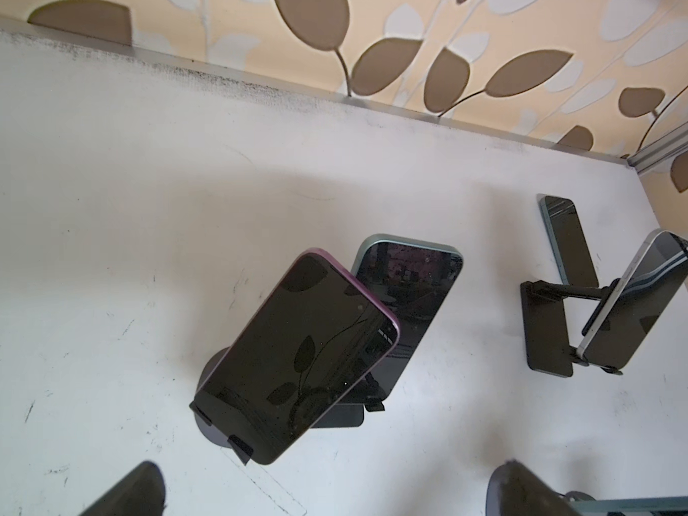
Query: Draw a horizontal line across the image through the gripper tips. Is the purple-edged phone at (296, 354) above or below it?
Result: Above
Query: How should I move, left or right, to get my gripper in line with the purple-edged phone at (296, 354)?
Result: left
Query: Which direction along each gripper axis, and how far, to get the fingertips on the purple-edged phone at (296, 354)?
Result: Left 2.2 centimetres, then down 3.6 centimetres, then forward 10.0 centimetres
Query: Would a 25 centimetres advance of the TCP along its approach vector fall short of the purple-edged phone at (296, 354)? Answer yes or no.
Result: No
